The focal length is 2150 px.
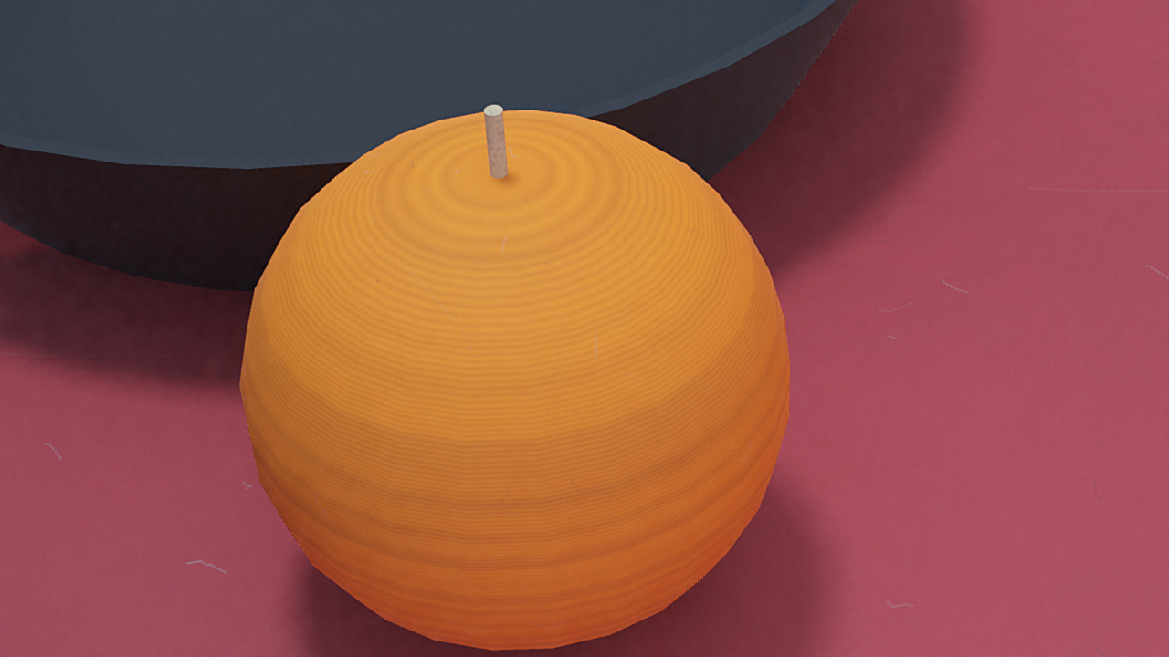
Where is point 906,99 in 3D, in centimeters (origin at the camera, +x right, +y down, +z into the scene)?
(6.5, -4.6, 43.1)

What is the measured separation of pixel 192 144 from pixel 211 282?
44 millimetres

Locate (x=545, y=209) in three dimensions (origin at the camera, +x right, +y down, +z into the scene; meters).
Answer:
(-0.005, -0.016, 0.286)

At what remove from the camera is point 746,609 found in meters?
0.327

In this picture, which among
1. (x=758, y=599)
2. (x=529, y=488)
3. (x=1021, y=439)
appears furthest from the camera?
(x=1021, y=439)

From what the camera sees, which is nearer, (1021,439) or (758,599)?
(758,599)

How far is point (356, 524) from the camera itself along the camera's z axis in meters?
0.286

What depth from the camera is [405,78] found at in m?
0.439

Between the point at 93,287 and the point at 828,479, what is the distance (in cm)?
14.2

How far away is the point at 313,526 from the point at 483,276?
0.145ft

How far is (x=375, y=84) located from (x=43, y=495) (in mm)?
123

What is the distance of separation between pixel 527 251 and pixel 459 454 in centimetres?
2.8

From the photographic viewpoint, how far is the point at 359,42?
1.476 feet

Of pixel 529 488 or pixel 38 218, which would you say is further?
pixel 38 218

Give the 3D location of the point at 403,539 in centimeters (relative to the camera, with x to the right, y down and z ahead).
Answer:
(-2.4, 2.8, 28.3)

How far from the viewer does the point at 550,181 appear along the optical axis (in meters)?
0.290

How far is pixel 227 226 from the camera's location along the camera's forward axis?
36.7 centimetres

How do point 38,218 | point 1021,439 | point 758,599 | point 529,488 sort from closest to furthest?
point 529,488
point 758,599
point 1021,439
point 38,218

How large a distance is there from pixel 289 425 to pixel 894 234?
0.488ft

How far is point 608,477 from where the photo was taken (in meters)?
0.279

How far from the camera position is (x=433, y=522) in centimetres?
28.1

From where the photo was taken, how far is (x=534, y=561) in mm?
283
